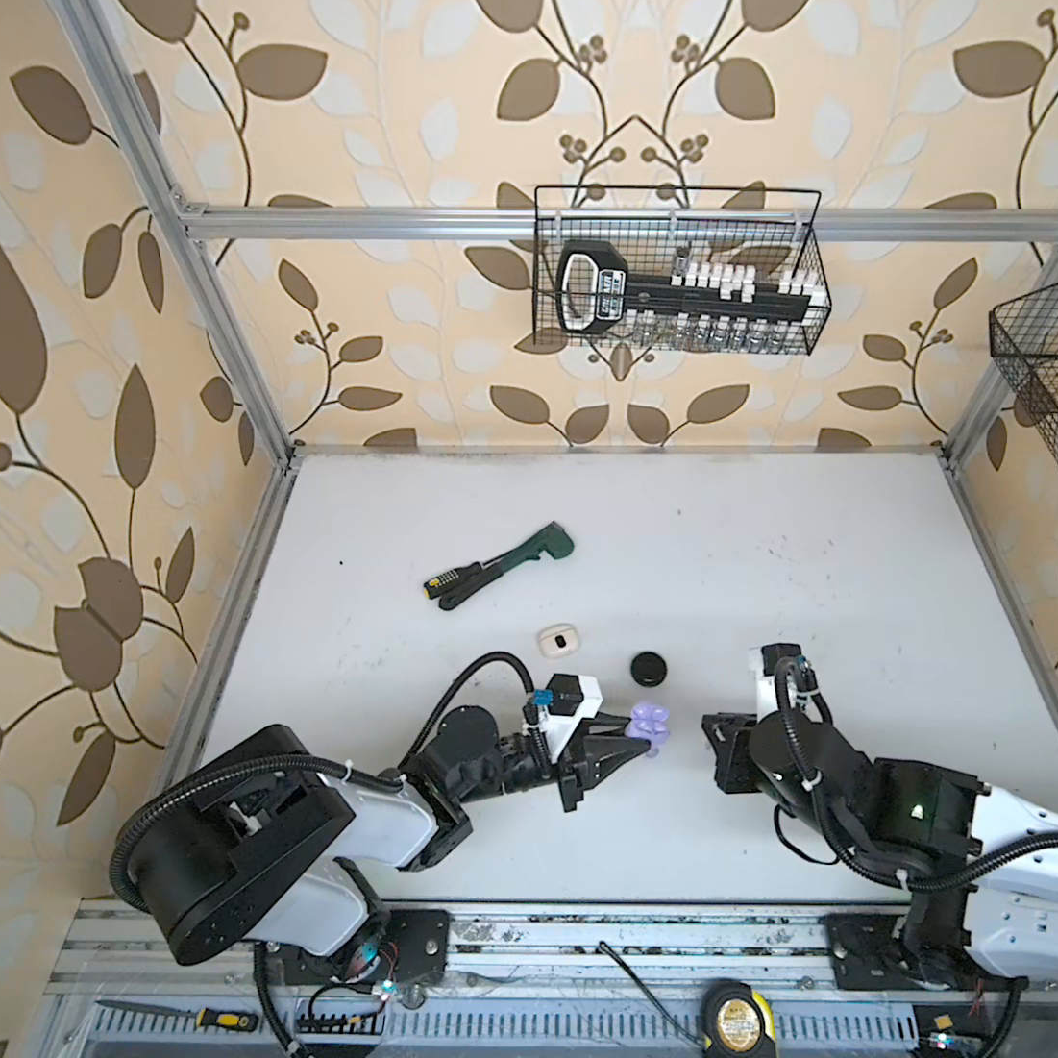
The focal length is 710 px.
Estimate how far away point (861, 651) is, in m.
0.984
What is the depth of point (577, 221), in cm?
91.8
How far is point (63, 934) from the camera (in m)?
0.764
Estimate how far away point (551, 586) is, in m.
1.064
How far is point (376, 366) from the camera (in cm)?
113.2
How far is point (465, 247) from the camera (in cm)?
97.5
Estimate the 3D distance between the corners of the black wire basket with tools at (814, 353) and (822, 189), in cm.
19.9
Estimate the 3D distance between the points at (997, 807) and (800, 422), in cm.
79.2
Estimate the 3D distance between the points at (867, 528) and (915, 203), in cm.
47.1
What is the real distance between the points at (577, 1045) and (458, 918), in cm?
17.5
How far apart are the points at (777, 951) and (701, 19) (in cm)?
101.2
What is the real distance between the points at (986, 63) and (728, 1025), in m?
1.059
